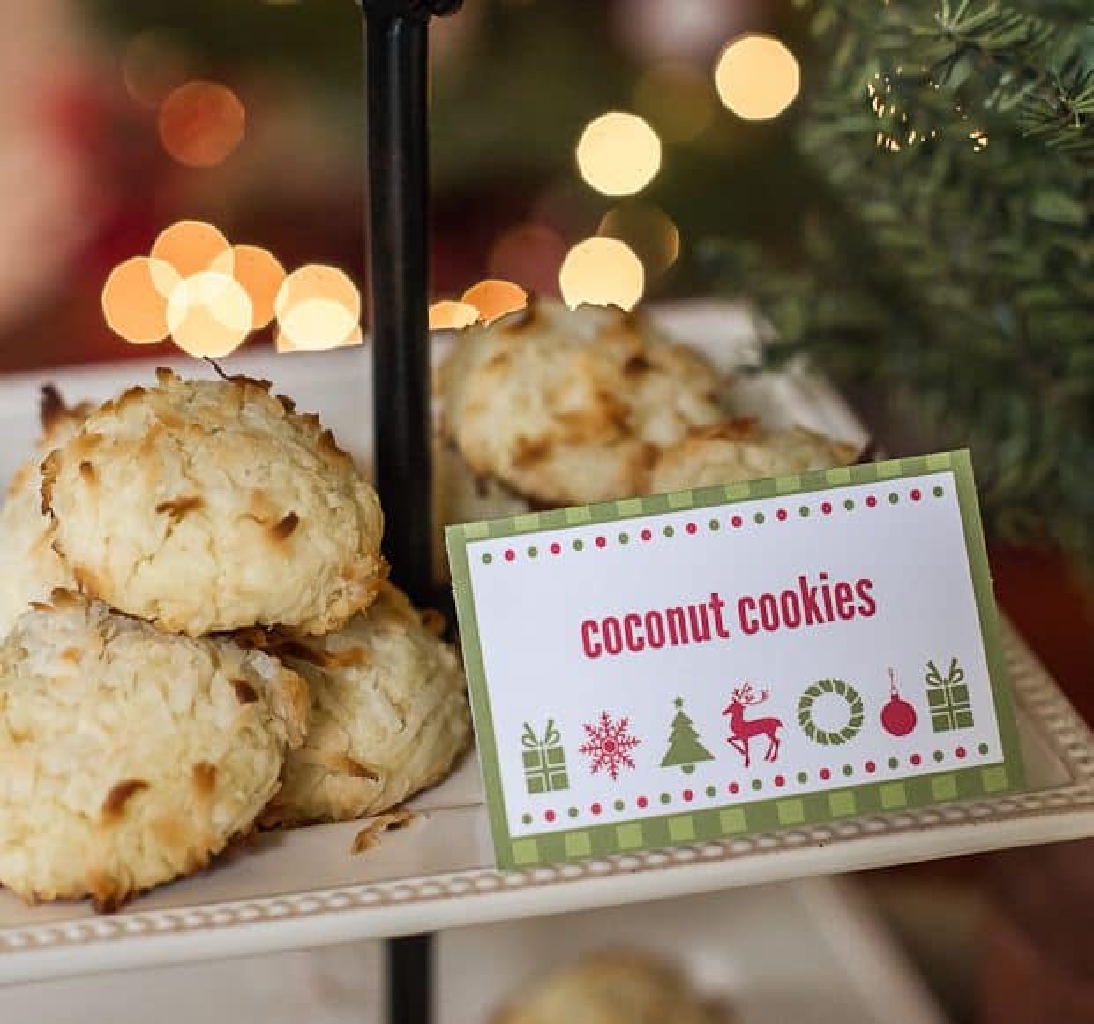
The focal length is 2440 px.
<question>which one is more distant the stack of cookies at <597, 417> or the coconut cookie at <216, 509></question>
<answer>stack of cookies</answer>
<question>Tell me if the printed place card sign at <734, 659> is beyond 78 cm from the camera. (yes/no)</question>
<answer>No.</answer>
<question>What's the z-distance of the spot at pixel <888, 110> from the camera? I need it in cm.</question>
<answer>44.7</answer>
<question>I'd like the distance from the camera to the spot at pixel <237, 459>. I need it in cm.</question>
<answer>41.0</answer>
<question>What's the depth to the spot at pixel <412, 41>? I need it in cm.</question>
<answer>42.6</answer>
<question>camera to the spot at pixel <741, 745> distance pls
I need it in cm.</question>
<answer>41.2</answer>
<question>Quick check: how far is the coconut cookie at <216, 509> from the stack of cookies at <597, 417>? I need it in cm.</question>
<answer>12.1</answer>
